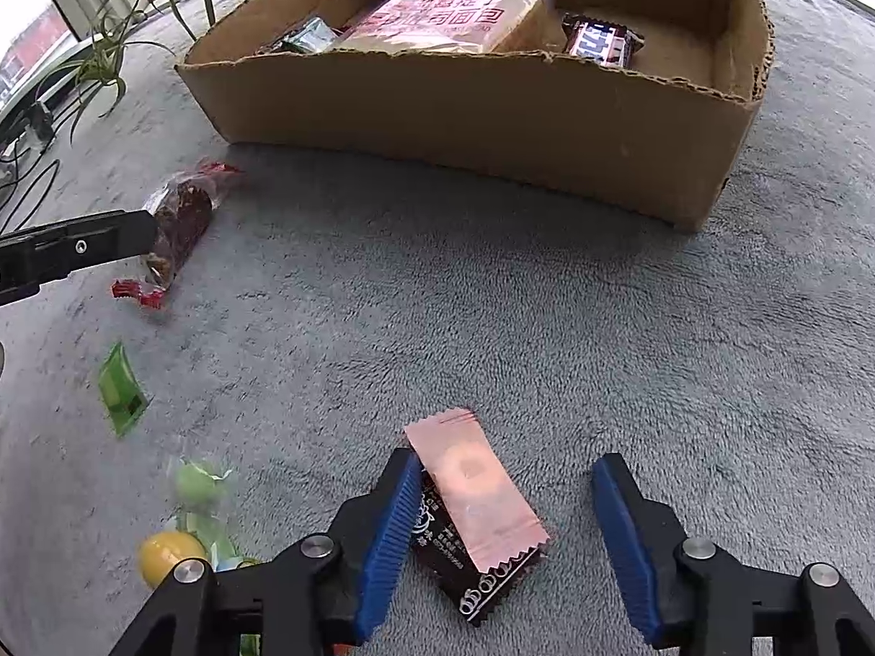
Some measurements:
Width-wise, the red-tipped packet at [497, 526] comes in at 1.9 centimetres.
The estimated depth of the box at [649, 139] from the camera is 11.8 centimetres.
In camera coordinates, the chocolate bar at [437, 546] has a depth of 11.1 centimetres.
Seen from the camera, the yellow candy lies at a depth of 10.8 centimetres.
